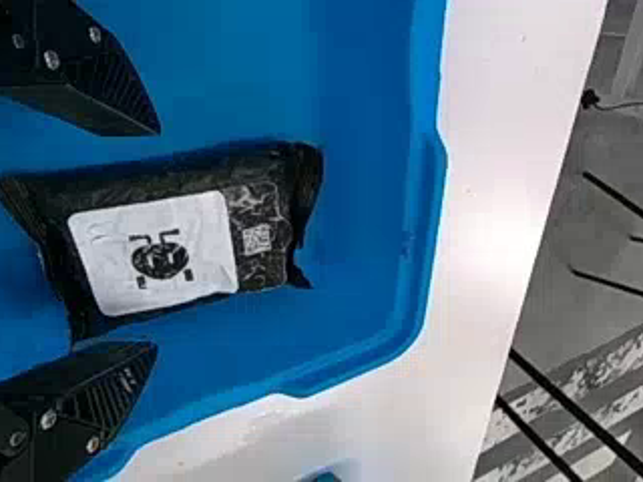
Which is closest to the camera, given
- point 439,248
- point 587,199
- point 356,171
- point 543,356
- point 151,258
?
point 151,258

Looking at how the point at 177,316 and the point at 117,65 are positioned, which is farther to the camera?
the point at 177,316

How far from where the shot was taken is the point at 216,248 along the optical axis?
0.203m

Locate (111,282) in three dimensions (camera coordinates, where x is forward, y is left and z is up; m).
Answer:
(0.195, 0.096, -0.019)

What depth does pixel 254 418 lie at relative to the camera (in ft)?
1.112

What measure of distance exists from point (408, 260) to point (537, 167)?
185 millimetres

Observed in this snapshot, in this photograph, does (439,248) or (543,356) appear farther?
(543,356)

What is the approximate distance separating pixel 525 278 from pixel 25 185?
1.292 feet

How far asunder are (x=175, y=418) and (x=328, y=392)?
18.4 centimetres

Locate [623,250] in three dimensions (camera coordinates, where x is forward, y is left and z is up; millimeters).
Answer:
(2146, -1475, -44)

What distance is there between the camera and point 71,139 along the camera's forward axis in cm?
18.1

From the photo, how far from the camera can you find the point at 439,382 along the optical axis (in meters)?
0.436

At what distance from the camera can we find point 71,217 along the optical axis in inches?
6.90

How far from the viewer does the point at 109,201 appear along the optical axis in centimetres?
18.0

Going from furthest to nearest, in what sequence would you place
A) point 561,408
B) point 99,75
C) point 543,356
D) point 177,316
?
point 561,408 > point 543,356 > point 177,316 > point 99,75

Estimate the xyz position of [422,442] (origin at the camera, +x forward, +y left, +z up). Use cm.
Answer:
(48.6, -11.3, -22.5)

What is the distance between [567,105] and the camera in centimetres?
31.7

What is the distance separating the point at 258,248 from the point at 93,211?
7.4cm

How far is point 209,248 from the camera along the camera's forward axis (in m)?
0.202

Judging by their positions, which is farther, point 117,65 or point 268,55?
point 268,55

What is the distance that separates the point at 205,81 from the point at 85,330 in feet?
0.436

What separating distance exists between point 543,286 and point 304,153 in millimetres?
2052

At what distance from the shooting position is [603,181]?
5.837 feet
